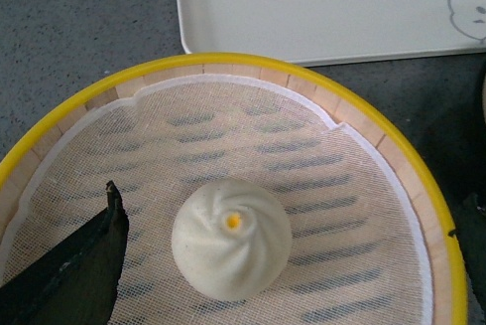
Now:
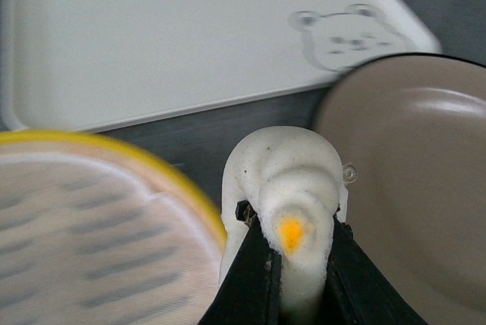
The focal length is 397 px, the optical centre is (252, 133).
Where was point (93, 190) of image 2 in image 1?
[276, 116]
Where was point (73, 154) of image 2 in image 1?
[265, 80]
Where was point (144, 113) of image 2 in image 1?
[300, 58]
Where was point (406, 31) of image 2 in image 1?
out of view
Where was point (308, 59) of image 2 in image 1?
[452, 25]
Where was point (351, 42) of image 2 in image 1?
out of view
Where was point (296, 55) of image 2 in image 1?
[439, 20]
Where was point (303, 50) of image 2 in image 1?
[446, 16]
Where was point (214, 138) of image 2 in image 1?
[366, 89]
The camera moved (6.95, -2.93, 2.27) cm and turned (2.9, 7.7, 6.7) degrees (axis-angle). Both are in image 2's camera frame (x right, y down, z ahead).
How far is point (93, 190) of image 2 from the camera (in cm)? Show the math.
Match in image 1: (276, 116)
Lens distortion: small
Corrected for the turn = (276, 116) rotated by (-2.9, -7.7, -6.7) degrees = (222, 137)
Parallax in x = 222 - 93 = 129 px
Pixels from centre = 222 - 252 = -30 px
Depth = (focal length × move right - pixels from centre × move ahead) / parallax = (397 × 6.95 - (-30) × 2.27) / 129 = (2759.15 - (-68.1)) / 129 = 2827.25 / 129 = 21.9 cm
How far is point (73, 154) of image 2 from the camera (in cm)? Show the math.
Match in image 1: (265, 80)
Lens distortion: small
Corrected for the turn = (265, 80) rotated by (-2.9, -7.7, -6.7) degrees = (207, 102)
Parallax in x = 207 - 73 = 134 px
Pixels from centre = 207 - 252 = -45 px
Depth = (focal length × move right - pixels from centre × move ahead) / parallax = (397 × 6.95 - (-45) × 2.27) / 134 = (2759.15 - (-102.15)) / 134 = 2861.3 / 134 = 21.4 cm
